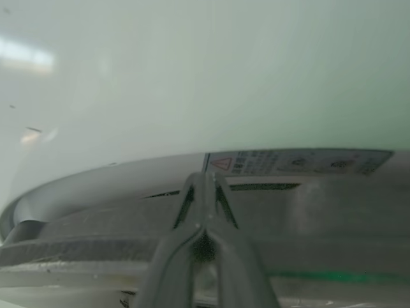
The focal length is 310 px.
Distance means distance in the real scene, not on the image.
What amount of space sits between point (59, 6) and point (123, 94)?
3.0 centimetres

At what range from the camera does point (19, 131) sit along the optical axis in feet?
0.377

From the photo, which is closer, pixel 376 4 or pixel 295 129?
pixel 376 4

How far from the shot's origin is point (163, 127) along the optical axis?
0.110 meters

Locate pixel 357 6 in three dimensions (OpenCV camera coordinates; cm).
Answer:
(3.5, -3.4, 7.4)

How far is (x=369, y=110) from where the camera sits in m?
0.101

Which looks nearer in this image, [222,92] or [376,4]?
[376,4]

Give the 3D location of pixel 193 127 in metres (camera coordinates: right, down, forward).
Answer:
(-0.004, -0.009, 0.109)

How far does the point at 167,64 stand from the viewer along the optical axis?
8.8 centimetres

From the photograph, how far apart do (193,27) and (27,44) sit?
0.145ft

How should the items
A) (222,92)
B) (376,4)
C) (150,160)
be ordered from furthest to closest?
(150,160)
(222,92)
(376,4)

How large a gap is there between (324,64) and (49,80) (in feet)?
0.260

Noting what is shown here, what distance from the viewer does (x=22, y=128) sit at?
113 millimetres

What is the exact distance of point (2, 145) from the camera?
0.123 m

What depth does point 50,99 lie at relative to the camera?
0.100m

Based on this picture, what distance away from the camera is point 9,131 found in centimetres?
11.5

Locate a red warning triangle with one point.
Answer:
[221,163]

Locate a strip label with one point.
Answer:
[299,162]
